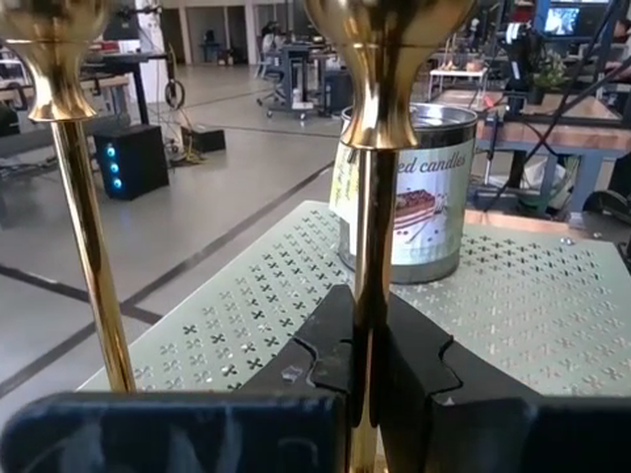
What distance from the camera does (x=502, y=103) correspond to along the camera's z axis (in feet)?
5.088

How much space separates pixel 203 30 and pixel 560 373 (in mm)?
6415

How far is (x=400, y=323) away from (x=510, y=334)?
0.150 metres

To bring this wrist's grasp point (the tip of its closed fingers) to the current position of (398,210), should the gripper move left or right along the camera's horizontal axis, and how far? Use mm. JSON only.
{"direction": "right", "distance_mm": 30}

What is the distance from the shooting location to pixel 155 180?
11.630 ft

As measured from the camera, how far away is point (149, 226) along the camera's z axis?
290.0 centimetres

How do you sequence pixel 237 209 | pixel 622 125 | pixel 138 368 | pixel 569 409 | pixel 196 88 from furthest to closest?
pixel 196 88
pixel 237 209
pixel 622 125
pixel 138 368
pixel 569 409

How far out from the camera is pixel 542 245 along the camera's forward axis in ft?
0.952

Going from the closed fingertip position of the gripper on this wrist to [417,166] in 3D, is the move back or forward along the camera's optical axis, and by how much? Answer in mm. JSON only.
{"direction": "forward", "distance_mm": 95}

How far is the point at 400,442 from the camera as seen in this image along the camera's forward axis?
72 mm

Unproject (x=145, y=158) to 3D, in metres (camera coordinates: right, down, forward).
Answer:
(-1.367, -0.628, 3.439)

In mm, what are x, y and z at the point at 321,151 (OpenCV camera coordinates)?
(63, -888, 4481)

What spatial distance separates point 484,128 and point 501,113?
0.102 metres

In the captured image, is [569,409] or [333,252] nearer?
[569,409]

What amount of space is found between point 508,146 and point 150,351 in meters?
1.526

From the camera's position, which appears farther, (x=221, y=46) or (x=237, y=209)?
(x=221, y=46)

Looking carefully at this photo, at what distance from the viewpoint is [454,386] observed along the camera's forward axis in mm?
58

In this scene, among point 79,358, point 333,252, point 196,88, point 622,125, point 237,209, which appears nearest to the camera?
point 333,252

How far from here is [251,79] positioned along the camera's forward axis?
6160mm

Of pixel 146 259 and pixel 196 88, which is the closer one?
pixel 146 259

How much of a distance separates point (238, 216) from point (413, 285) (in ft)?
9.430

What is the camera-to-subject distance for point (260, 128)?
521.2 cm

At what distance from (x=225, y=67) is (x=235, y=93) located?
0.711 metres

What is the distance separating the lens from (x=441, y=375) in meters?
0.062

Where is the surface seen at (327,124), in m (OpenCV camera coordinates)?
(0.157, -1.402, 5.333)

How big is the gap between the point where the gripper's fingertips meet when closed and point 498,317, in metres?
0.138

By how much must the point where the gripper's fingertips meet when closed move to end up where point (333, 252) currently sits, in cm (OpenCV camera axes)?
(0.0, -0.9, 17.6)
